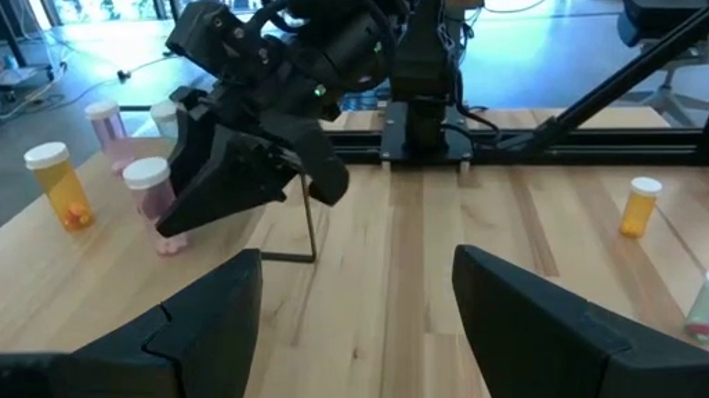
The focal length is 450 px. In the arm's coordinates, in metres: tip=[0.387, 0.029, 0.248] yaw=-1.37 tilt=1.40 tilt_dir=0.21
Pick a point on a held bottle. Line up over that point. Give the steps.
Held bottle: pixel (152, 199)
Where the gripper would land: below the image
Offset right in the image: about -0.123 m
Offset up in the image: about 0.166 m
Image right, in the arm's axes = (cos(yaw), sin(yaw)) = (cos(-1.37), sin(-1.37)) = (0.199, -0.980)
Image up, in the arm's axes = (-sin(yaw), cos(yaw)) = (0.980, 0.199)
Move = offset right * image right + offset up * image up = -0.123 * (0.199, -0.980) + 0.166 * (0.980, 0.199) = (0.138, 0.154) m
New position = tip + move = (0.387, 0.029) + (0.138, 0.154) = (0.525, 0.183) m
Length of the move = sqrt(0.138^2 + 0.154^2) = 0.207 m
Already lined up (within 0.02 m)? 0.207 >= 0.02, so no
